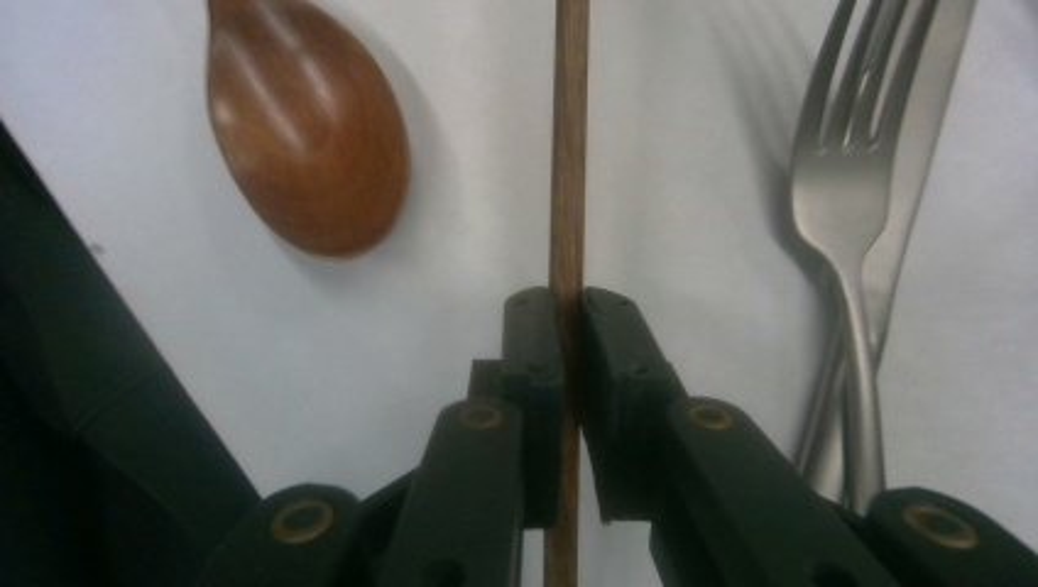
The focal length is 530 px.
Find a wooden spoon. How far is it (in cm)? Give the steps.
Location: (304, 121)
Endpoints: (214, 128), (402, 128)
Apparent size = 402 - 214 = 188 px
True size: about 4.1 cm
Depth = focal length * true size / apparent size = 530 * 4.1 / 188 = 11.6 cm
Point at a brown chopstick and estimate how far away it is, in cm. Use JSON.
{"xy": [569, 147], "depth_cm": 8.6}
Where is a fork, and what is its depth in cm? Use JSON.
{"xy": [858, 184], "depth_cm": 12.2}
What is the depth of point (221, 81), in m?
0.116
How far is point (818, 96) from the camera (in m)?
0.117
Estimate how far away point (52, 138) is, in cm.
13.5
